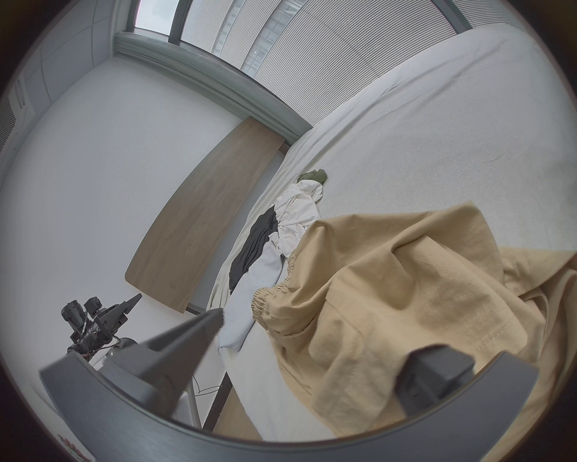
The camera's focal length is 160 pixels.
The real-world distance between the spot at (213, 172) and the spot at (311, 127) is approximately 32.5 inches.
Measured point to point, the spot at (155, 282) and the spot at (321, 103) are 64.0 inches apart.
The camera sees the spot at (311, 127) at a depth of 43.5 inches.
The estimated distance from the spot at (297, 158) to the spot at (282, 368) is 35.0 inches.
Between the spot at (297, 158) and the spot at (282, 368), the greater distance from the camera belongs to the spot at (297, 158).
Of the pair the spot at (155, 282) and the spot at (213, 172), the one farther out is the spot at (213, 172).
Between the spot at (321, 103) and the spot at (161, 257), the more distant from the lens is the spot at (321, 103).
